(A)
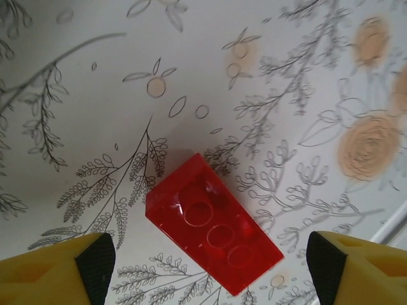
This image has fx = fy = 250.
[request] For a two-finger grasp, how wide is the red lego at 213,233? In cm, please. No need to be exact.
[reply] 3 cm
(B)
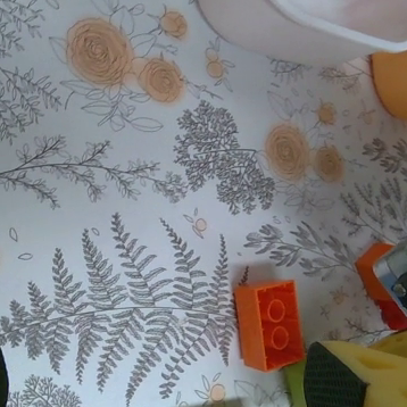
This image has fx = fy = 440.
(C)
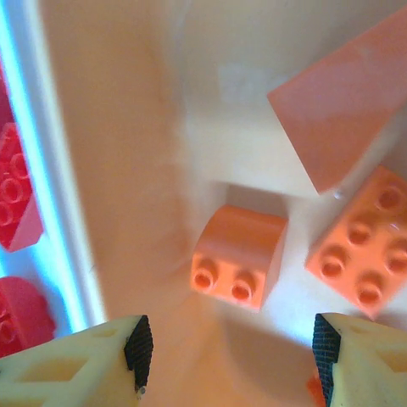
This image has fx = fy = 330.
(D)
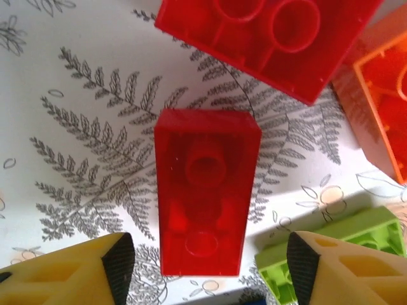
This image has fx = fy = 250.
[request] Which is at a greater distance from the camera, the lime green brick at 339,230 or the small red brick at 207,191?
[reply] the lime green brick
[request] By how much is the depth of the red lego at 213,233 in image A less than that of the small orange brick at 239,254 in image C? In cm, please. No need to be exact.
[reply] 2 cm
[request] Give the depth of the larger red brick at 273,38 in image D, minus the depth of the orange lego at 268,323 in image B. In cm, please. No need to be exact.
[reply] -20 cm
